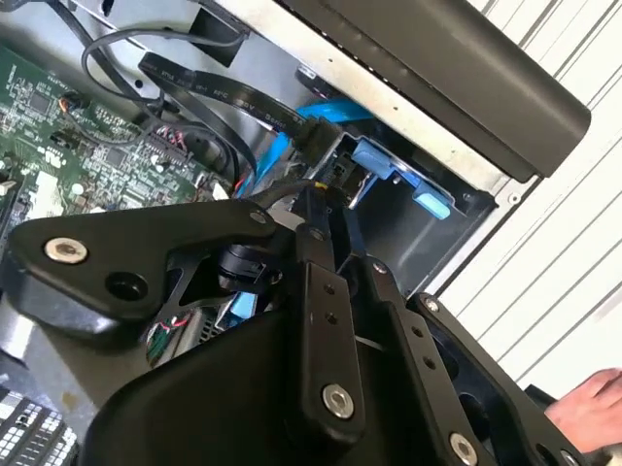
Input: Which of the two, pixel x=311, y=88 or pixel x=319, y=67, is further from the camera?
Output: pixel x=311, y=88
Input: Can you tell me whether pixel x=50, y=229 or pixel x=454, y=179 is closer to the camera?
Output: pixel x=50, y=229
Input: Length of the straight line joining pixel x=397, y=288 and pixel x=319, y=67? Write numbers in words.
Output: seventy-eight millimetres
Input: Estimate the distance from the camera to pixel x=126, y=357. Write numbers in words.
Output: sixty-eight millimetres
Input: depth of pixel x=357, y=257
Write numbers in words.
Output: one hundred twenty-nine millimetres
Input: Give an estimate of the distance between pixel x=50, y=229 and pixel x=454, y=179. Write numbers in words.
Output: one hundred forty-four millimetres
